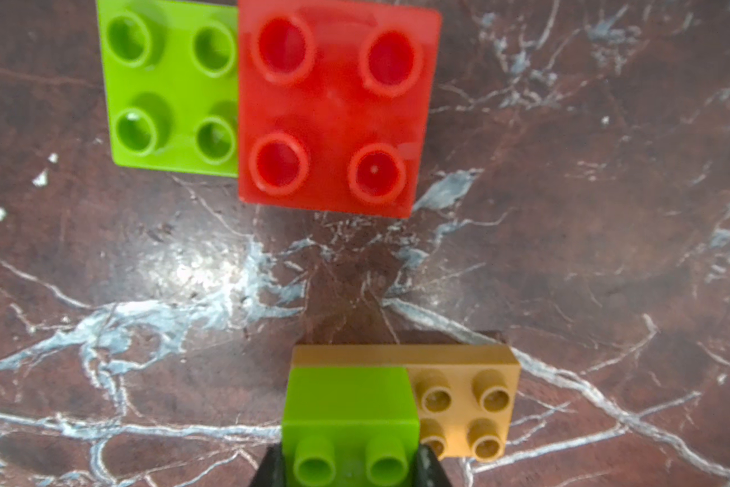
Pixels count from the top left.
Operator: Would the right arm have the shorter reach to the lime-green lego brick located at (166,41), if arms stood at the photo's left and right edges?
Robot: no
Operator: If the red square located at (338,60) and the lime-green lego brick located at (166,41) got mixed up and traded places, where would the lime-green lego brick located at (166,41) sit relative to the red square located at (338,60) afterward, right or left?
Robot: right
